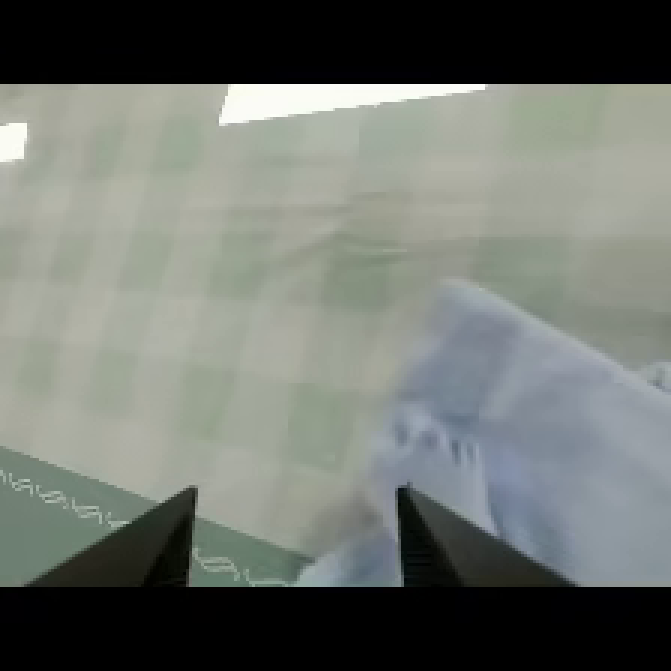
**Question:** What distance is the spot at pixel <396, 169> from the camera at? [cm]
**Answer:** 32.2

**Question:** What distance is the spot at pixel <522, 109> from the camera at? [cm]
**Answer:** 29.0

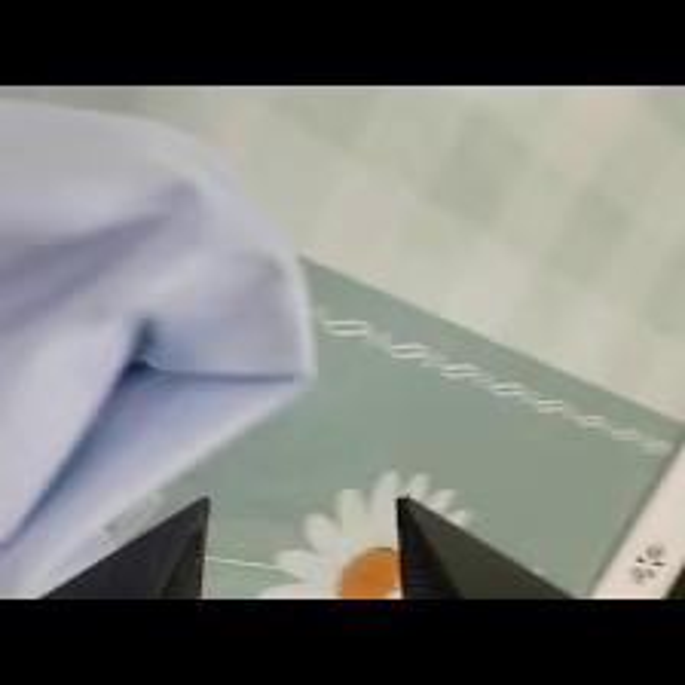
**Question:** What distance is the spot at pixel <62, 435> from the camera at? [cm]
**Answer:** 25.5

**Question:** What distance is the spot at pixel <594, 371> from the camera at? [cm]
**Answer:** 37.5

